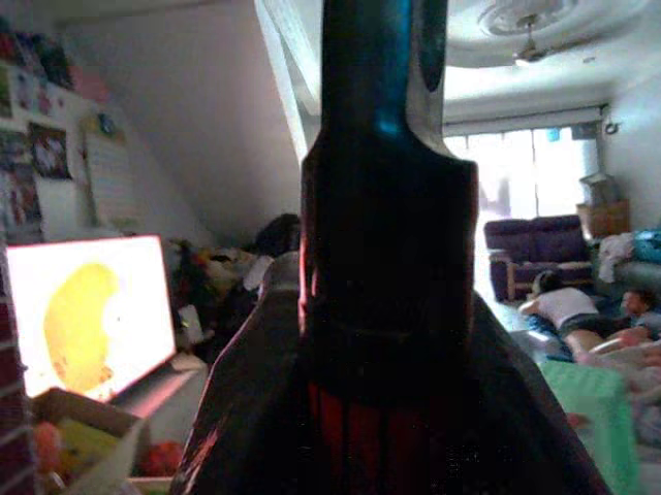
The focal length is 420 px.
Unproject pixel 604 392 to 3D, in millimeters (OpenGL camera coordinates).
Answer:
(760, -396, -1164)

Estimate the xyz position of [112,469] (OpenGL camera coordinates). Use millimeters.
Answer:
(-482, -489, -942)

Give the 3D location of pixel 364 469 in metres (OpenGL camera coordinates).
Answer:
(0.005, -0.032, -0.061)

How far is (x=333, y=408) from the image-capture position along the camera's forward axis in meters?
0.061

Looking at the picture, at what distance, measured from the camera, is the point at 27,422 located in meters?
0.522

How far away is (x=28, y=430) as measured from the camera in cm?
52.3

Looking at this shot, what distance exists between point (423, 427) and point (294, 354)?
21 millimetres

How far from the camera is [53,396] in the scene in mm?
1010

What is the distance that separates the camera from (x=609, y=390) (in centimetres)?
117.3

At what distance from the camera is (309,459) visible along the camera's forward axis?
6.1 cm

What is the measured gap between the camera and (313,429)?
62 millimetres

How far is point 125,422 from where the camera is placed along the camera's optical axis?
3.314 feet

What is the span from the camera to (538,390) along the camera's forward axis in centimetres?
6.1

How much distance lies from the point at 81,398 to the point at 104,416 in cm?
7.1

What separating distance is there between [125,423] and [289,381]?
44.67 inches
